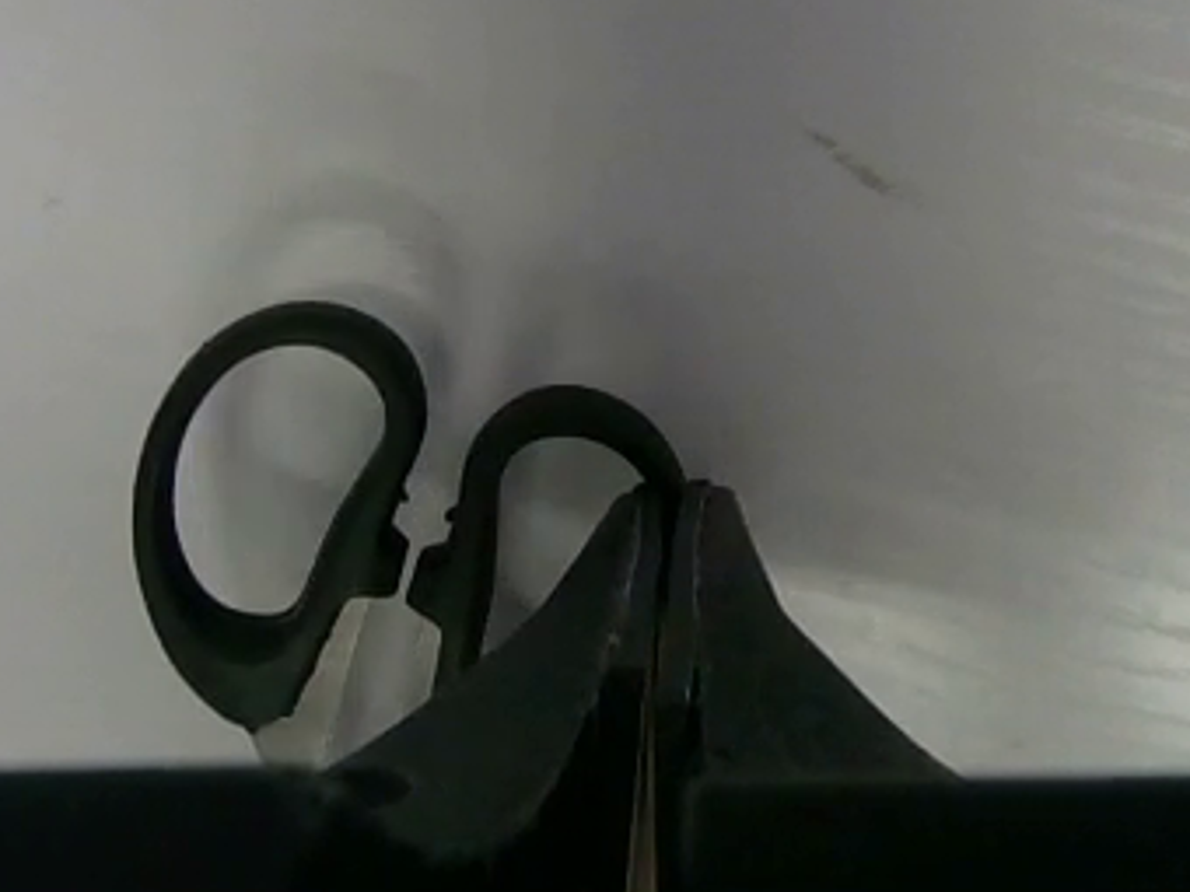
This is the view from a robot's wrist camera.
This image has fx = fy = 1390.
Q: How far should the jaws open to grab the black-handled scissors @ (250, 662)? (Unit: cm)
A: 3.1 cm
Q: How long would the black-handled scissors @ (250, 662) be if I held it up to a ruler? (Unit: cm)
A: 4.9 cm
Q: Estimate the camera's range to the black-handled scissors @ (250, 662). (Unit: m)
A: 0.155 m
